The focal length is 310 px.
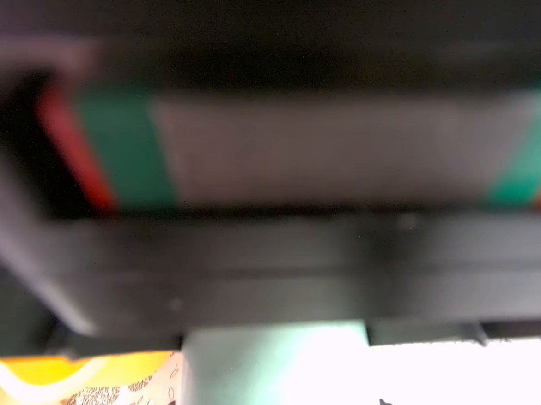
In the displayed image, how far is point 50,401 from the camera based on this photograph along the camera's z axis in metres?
0.157

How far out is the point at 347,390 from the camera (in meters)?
0.065

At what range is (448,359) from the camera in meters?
0.156

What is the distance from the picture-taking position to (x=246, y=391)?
0.064 metres

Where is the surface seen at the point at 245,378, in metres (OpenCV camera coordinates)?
(-0.006, 0.037, 0.066)

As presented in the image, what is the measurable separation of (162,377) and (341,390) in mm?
183

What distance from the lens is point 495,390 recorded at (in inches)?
5.63

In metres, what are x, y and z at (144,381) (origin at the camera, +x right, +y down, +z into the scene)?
(-0.087, 0.117, 0.209)

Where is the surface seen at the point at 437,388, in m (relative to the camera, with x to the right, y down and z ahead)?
(0.089, 0.092, 0.152)

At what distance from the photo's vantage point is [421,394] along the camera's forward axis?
0.501 feet

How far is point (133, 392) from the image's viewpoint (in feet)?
0.684

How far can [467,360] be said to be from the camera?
0.153m

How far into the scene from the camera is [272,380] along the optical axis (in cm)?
6.5
